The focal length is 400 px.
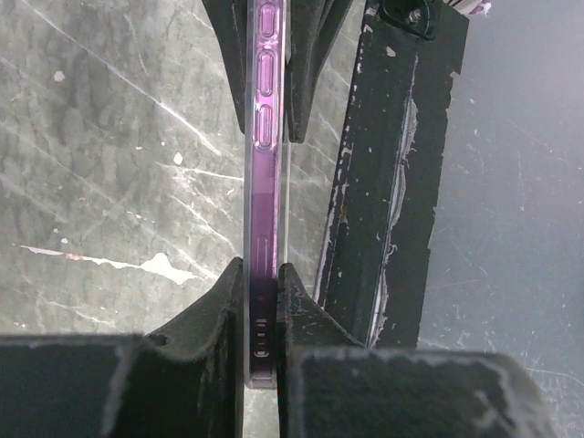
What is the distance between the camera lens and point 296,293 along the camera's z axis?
10.7 centimetres

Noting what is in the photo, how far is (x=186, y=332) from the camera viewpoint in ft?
0.262

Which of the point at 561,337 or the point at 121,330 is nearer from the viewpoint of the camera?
the point at 121,330

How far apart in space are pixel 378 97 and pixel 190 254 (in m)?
0.225

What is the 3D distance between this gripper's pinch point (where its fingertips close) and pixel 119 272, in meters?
0.168

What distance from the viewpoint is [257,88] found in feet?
0.360

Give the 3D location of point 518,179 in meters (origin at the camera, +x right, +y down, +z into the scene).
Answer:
(0.258, -0.045, 0.452)

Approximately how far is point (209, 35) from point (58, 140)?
13.9 centimetres

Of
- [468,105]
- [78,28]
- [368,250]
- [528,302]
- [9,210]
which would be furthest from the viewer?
[528,302]

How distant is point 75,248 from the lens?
0.262 m

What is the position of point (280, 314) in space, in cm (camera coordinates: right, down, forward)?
(-0.3, 2.2, 9.2)

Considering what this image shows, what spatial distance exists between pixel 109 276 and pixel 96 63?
15.0 cm

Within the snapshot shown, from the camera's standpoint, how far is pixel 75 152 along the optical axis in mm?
264

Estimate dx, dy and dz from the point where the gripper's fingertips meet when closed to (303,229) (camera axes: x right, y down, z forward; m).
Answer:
(0.019, -0.009, 0.187)

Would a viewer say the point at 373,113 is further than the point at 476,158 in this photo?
No

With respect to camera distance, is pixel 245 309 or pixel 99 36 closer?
pixel 245 309

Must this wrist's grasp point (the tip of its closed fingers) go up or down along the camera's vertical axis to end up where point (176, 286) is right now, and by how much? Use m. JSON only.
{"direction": "down", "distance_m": 0.032}

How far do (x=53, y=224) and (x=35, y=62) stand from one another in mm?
109

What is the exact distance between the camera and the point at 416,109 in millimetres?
389

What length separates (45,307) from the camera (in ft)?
0.829

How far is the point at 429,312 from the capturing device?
387 millimetres

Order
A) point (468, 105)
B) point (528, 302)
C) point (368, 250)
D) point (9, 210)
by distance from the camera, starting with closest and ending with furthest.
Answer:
point (9, 210) → point (368, 250) → point (468, 105) → point (528, 302)

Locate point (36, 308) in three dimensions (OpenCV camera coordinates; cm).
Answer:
(-16.7, 5.9, 25.1)

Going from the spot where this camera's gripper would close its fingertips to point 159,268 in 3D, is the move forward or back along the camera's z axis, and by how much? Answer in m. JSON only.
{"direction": "forward", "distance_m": 0.136}

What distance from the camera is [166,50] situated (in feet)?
0.962

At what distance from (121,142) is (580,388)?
587 mm

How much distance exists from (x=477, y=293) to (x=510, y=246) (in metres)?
0.071
